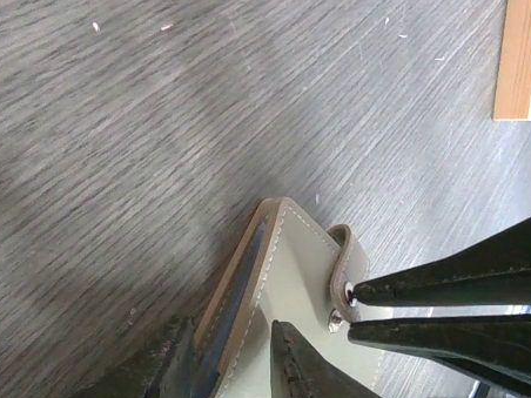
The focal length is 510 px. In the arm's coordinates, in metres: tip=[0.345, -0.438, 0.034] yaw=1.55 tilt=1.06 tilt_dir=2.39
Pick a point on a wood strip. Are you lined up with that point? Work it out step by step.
Wood strip: pixel (525, 21)
Where the gripper would land if lowered straight down: (228, 325)
Error right in the picture ≈ 0.282 m
Error up in the picture ≈ 0.145 m
Picture right, in the arm's axes = (cos(yaw), sin(yaw)) = (cos(1.55), sin(1.55)) = (0.021, 1.000)
Picture up, in the arm's axes = (-sin(yaw), cos(yaw)) = (-1.000, 0.021)
Move = error right × picture right + error up × picture up = 0.282 × (0.021, 1.000) + 0.145 × (-1.000, 0.021) = (-0.139, 0.285) m
New position = tip + move = (0.345, -0.438) + (-0.139, 0.285) = (0.206, -0.153) m
Length of the move = √((-0.139)² + 0.285²) = 0.317 m
Lined up (within 0.02 m)? 0.317 ≥ 0.02, so no
